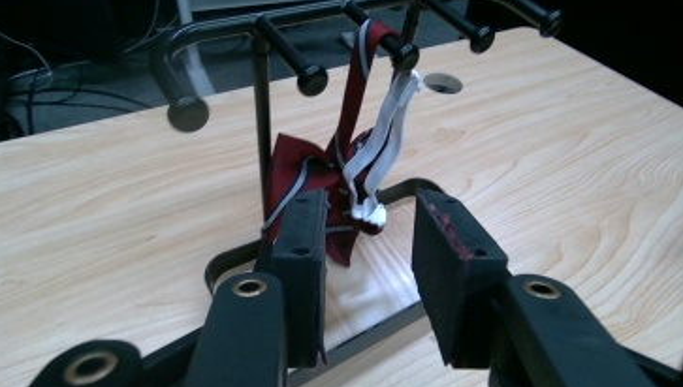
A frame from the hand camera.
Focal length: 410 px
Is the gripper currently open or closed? It is open.
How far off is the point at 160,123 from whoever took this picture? 417 mm
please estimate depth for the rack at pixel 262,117 215 mm
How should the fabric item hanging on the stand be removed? Grasp it gently and slide it off the peg.
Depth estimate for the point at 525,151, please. 434 mm
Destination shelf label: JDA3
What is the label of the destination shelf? JDA3
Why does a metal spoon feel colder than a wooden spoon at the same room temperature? Metal conducts heat away from the hand more quickly than wood does.
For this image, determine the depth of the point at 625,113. 502 mm
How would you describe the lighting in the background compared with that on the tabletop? The background is dark, whereas the tabletop is more brightly lit.
